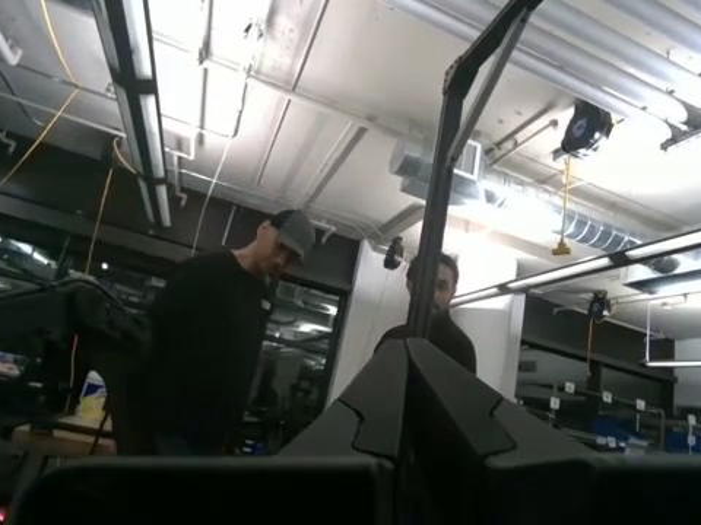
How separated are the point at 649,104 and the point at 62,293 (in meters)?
2.29

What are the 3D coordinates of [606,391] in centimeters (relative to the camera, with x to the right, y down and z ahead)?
(271.4, 136.9, 487.4)

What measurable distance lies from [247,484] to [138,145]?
320.9cm

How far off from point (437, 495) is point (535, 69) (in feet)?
7.09

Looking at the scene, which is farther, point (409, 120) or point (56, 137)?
point (56, 137)

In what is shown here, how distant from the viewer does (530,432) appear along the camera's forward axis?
63 mm

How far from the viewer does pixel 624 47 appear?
1.79m

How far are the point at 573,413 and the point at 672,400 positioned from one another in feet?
4.37

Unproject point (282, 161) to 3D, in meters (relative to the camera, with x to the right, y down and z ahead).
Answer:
(-0.561, -0.843, 3.958)

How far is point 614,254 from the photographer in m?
2.88

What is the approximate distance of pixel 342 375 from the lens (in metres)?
4.55

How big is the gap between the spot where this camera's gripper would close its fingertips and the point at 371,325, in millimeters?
4651

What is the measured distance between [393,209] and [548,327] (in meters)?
2.25

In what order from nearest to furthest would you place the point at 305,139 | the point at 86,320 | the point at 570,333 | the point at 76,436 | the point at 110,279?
the point at 86,320
the point at 76,436
the point at 305,139
the point at 110,279
the point at 570,333

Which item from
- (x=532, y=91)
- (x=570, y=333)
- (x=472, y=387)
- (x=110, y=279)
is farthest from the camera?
(x=570, y=333)

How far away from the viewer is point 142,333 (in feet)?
2.04

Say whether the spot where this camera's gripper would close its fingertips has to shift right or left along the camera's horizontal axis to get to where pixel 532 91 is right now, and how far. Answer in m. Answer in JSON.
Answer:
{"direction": "right", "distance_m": 0.989}

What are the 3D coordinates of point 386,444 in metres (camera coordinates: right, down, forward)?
(0.005, 0.023, 0.060)

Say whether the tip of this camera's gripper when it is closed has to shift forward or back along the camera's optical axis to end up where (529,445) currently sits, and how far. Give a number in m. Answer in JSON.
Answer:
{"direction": "back", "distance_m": 0.050}

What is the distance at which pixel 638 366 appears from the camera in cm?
507.0

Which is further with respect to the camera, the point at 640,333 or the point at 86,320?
the point at 640,333

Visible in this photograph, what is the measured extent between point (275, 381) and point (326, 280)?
3.686ft

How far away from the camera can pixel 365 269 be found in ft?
15.99

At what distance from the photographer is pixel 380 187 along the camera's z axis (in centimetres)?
398.7

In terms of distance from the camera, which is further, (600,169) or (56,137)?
(56,137)

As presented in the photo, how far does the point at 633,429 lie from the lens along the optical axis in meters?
4.67

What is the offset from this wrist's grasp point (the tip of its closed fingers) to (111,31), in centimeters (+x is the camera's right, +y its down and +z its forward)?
(-102.1, -99.8, 191.1)
